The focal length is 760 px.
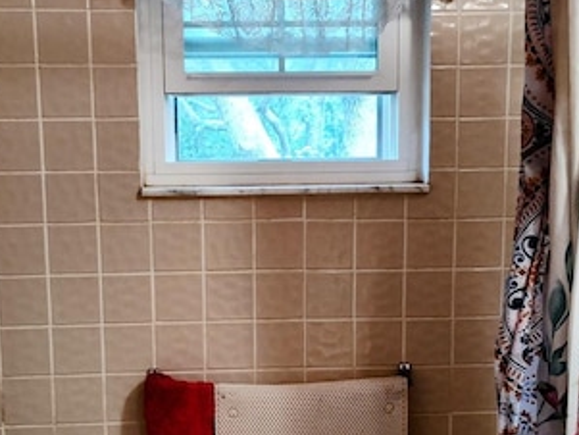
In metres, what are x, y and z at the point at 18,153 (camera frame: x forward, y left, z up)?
(1.69, 0.61, 0.14)

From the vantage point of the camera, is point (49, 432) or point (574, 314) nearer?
point (574, 314)

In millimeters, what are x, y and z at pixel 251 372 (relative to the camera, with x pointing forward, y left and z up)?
(1785, 92, -369)

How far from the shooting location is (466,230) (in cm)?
182

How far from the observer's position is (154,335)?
175cm

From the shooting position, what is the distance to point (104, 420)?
175 cm

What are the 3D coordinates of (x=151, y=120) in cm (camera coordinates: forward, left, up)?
(179, 33, 23)

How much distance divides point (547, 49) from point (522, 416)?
1.79 ft

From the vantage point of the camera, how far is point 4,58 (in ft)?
5.49

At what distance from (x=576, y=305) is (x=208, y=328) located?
92 centimetres

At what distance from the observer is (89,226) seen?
172 cm

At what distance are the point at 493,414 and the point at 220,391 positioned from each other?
0.67 meters

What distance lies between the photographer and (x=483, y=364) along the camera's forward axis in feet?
6.05

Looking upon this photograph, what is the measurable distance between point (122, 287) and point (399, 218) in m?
0.66

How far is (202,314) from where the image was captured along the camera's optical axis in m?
1.76

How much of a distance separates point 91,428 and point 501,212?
1092mm

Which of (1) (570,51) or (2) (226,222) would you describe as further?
(2) (226,222)

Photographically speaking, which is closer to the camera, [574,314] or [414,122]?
[574,314]

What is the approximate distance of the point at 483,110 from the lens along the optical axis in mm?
1805

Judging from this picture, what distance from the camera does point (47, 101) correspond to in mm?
1691

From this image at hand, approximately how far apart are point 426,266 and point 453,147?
282 millimetres
